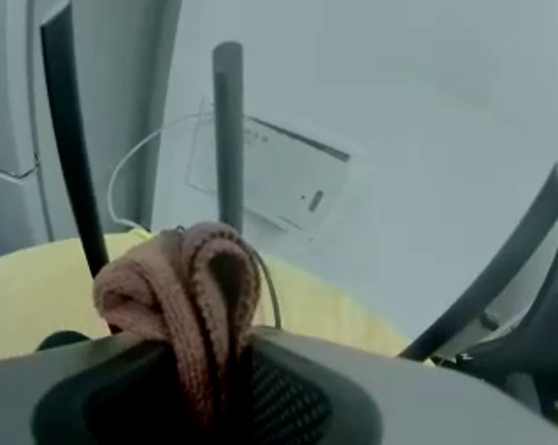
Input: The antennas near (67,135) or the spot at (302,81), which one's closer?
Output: the antennas near (67,135)
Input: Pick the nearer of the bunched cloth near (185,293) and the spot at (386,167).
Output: the bunched cloth near (185,293)
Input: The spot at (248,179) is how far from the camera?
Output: ~53.9 centimetres
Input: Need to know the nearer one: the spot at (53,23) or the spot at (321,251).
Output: the spot at (53,23)
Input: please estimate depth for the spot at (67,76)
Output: ~7.0 centimetres
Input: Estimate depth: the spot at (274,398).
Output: ~8.3 centimetres
